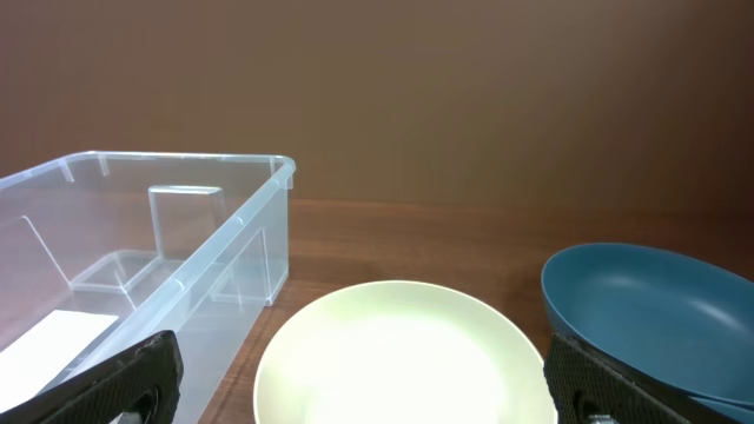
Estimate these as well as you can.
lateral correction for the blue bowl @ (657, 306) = right
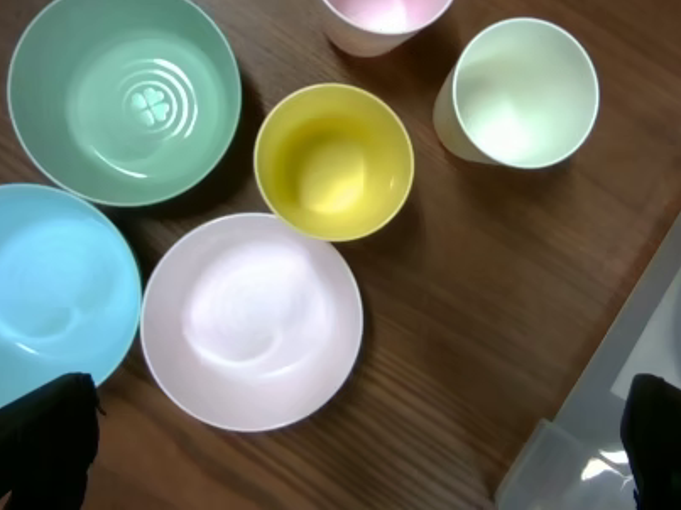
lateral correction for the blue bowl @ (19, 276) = left
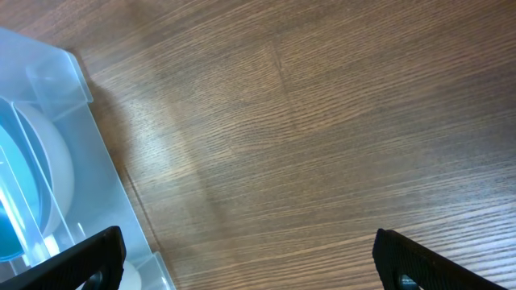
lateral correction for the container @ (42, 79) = left
